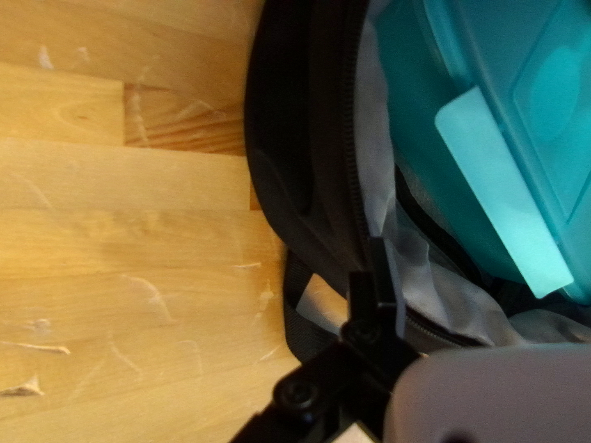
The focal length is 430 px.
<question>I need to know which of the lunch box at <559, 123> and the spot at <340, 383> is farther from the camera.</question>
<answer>lunch box at <559, 123></answer>
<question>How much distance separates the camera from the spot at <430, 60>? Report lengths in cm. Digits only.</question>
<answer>19.7</answer>
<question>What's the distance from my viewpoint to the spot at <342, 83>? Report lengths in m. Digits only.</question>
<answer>0.145</answer>
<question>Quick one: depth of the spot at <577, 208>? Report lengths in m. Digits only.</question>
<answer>0.225</answer>
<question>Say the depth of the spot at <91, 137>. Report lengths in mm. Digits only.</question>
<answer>190</answer>
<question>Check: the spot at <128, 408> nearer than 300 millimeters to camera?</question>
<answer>Yes</answer>
